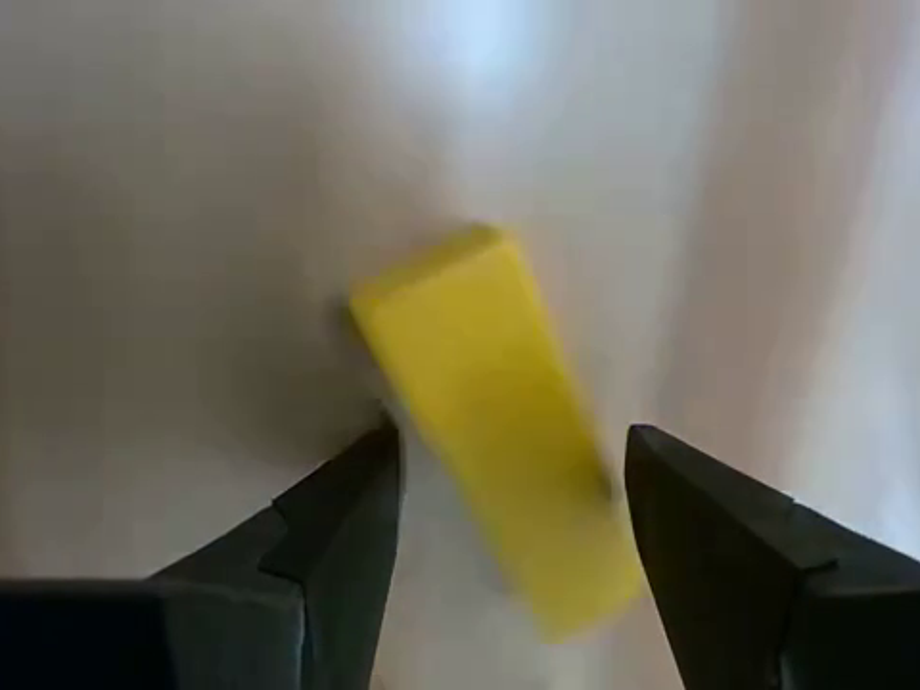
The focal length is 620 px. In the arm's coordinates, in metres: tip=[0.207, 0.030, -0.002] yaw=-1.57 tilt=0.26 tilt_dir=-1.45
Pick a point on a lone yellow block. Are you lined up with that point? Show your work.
Lone yellow block: at (495, 445)
Where the gripper would land: (508, 454)
Offset right in the picture ≈ -0.006 m
Offset up in the picture ≈ 0.007 m
Picture right, in the arm's axes = (cos(yaw), sin(yaw)) = (cos(-1.57), sin(-1.57)) = (0.001, -1.000)
Picture up, in the arm's axes = (-sin(yaw), cos(yaw)) = (1.000, 0.001)
Move = offset right · picture right + offset up · picture up = -0.006 · (0.001, -1.000) + 0.007 · (1.000, 0.001) = (0.007, 0.006) m
Target = tip + move = (0.207, 0.030) + (0.007, 0.006) = (0.214, 0.036) m
Distance to move = √(0.007² + 0.006²) = 0.009 m
Lined up (within 0.02 m)? 0.009 < 0.02, so yes
